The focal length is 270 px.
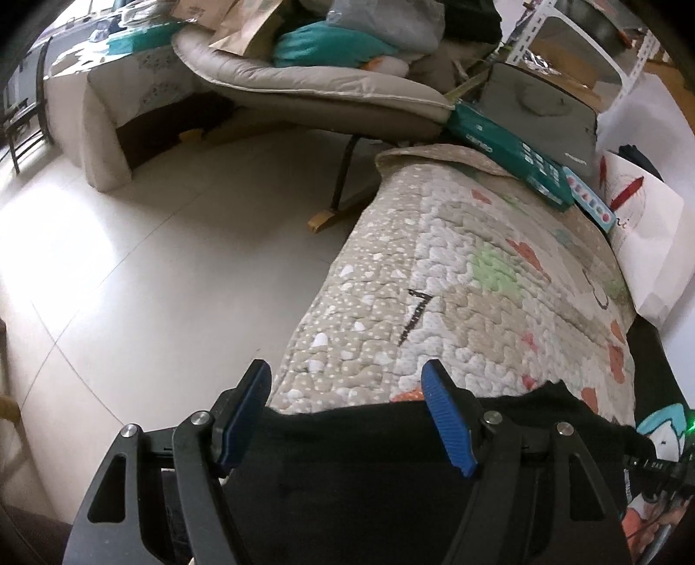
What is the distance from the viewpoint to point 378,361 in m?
0.206

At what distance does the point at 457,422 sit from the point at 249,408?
0.069m

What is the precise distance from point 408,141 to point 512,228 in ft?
0.838

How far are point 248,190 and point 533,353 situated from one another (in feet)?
2.701

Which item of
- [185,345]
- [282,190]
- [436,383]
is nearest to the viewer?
[436,383]

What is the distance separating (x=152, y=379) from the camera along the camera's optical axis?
39.9 cm

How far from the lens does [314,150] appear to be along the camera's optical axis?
1012 millimetres

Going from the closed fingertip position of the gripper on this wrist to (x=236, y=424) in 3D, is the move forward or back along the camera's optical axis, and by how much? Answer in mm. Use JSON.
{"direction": "back", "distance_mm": 61}

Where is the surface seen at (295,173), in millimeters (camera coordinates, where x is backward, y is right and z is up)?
(-878, -182, 428)

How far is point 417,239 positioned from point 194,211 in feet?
2.100

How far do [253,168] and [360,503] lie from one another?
95.5cm

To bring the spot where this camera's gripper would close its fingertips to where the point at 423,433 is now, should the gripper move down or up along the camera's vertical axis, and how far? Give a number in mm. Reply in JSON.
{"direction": "down", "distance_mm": 45}

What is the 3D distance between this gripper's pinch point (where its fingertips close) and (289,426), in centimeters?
5.6

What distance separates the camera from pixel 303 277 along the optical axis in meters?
0.646

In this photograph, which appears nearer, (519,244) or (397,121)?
(519,244)

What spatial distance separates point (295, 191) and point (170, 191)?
0.413 meters

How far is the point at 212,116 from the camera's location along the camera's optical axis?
788 millimetres

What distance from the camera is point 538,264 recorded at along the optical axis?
0.348 meters

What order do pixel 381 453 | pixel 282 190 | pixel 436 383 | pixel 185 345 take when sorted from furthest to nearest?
pixel 282 190 > pixel 185 345 > pixel 381 453 > pixel 436 383

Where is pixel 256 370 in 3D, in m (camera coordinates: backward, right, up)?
(-0.099, -0.036, -0.031)

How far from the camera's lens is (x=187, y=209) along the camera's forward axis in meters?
0.640

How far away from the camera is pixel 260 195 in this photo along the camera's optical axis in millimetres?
758

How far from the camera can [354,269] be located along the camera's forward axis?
28.4 cm

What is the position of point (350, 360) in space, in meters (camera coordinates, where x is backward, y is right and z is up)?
(-0.210, 0.003, -0.054)

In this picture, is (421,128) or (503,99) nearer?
(421,128)

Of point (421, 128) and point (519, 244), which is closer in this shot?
point (519, 244)

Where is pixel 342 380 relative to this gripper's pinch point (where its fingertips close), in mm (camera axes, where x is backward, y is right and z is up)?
(-68, -3, -33)
